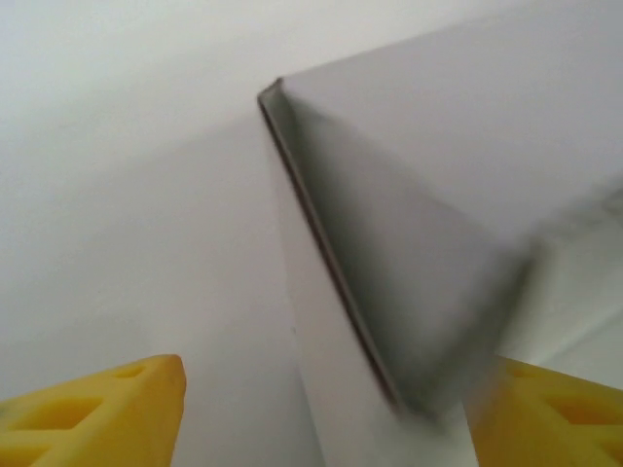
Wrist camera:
What's the front-to-back distance from the spot at x=63, y=351 to the spot at x=286, y=69, relative to the camera?
Answer:
0.057 m
What's the distance from my viewpoint to the spot at x=262, y=390?
Answer:
0.128 m
How far does the camera sit from the spot at x=132, y=352?
Answer:
0.128 m
Where along the depth axis is the spot at x=239, y=319, counting from the camera?
Answer:
0.136 m
